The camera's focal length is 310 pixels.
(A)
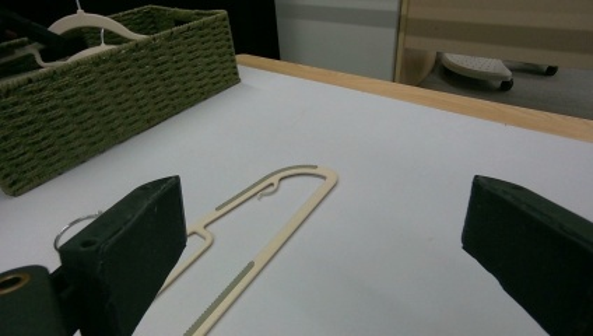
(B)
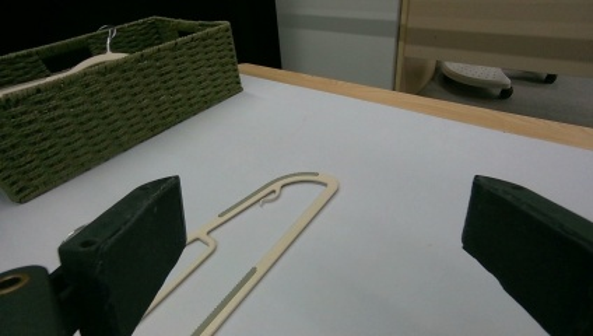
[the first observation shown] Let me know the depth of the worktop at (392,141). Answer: 14.7 inches
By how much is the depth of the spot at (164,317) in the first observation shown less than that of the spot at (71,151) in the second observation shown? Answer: 6.4 inches
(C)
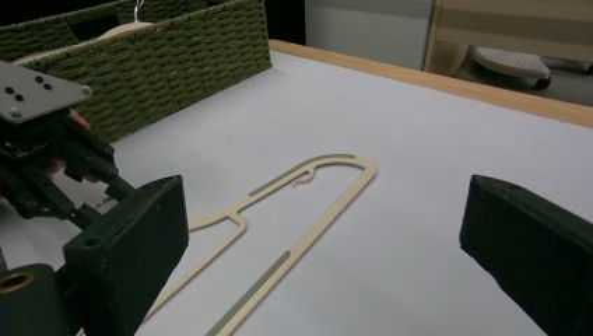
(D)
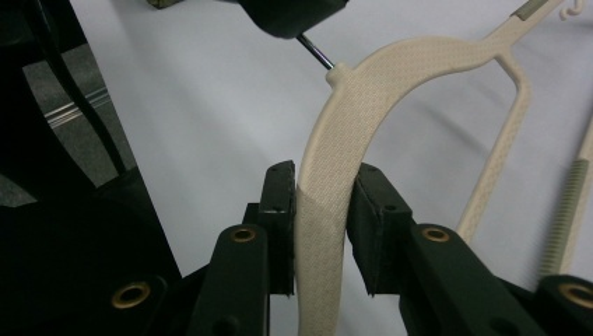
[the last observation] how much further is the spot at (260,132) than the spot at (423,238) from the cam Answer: 4.7 inches
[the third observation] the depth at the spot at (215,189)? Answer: 12.4 inches
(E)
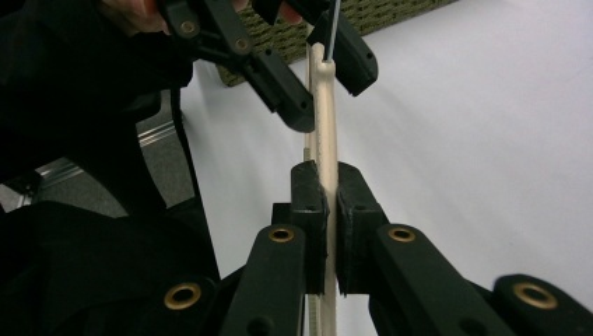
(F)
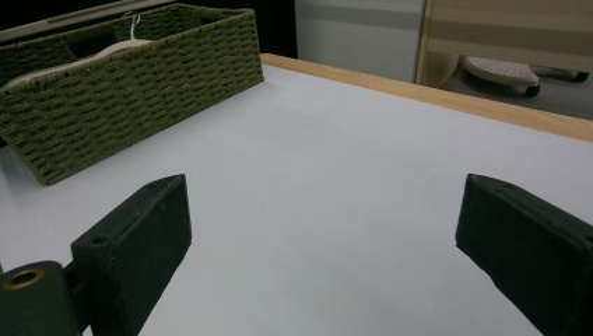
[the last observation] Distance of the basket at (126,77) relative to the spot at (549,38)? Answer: 54.6 inches
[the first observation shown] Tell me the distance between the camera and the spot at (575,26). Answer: 40.7 inches
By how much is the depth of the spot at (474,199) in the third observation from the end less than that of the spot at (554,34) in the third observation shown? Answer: 37.0 inches
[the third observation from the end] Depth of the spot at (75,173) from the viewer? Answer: 15.2 inches
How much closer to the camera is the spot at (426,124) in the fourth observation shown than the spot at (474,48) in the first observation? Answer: 42.3 inches
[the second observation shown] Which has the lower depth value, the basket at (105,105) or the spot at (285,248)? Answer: the spot at (285,248)
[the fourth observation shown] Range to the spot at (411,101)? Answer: 7.3 inches
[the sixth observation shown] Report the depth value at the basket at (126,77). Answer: 15.6 inches
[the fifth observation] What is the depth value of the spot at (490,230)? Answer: 8.3 inches
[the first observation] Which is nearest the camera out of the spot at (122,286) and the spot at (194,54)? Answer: the spot at (122,286)
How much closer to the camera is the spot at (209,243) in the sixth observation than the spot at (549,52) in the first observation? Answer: 32.7 inches
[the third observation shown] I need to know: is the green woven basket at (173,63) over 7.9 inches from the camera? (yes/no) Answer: yes
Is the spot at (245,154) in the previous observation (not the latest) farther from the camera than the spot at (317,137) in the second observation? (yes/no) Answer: no
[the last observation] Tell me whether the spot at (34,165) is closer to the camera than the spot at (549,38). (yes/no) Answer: yes
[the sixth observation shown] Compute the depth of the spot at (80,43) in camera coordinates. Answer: 21.8 inches
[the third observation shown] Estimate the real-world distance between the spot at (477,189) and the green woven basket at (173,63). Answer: 16.9 inches
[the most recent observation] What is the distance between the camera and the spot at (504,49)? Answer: 47.4 inches
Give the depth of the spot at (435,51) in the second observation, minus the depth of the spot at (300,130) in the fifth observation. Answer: 47.1 inches
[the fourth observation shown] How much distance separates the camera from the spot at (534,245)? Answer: 5.3 inches
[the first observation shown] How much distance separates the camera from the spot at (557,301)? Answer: 2.6 inches
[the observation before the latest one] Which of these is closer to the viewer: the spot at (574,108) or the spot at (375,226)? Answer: the spot at (375,226)
